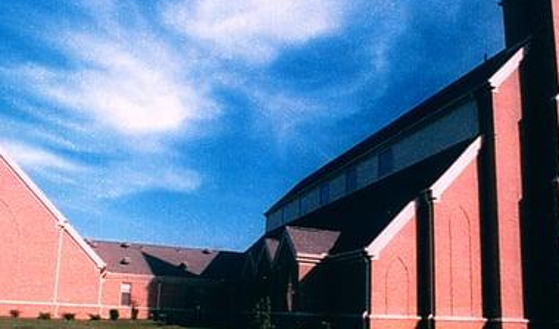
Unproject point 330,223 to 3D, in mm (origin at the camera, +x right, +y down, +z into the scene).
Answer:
(3353, 3953, 40509)

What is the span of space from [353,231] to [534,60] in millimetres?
13334

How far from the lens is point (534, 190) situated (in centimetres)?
3116

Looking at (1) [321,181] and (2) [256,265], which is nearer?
(2) [256,265]

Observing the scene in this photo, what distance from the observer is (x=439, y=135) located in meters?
34.6

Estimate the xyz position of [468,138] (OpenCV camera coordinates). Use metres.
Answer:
(9.94, -1.37, 32.25)

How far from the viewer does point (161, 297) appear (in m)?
53.4

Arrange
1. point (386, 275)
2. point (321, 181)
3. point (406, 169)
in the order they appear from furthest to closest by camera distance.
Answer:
point (321, 181), point (406, 169), point (386, 275)

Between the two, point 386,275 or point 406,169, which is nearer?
point 386,275

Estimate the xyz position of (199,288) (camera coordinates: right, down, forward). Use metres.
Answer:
(-7.30, 11.27, 54.95)

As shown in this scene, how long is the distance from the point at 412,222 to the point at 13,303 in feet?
89.3

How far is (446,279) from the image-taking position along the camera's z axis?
2901 cm

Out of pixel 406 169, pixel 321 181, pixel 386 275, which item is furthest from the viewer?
pixel 321 181

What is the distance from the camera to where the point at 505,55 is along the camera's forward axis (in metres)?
34.4

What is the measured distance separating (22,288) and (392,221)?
2605 cm

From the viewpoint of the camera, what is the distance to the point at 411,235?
29827mm

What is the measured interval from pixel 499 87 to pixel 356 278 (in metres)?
12.2

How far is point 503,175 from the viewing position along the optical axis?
3058cm

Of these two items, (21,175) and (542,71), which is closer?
(542,71)

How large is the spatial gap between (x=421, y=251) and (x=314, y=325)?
6.81m

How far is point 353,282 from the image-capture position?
99.1 feet

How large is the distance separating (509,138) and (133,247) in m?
37.7

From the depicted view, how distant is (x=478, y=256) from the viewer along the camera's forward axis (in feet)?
99.0
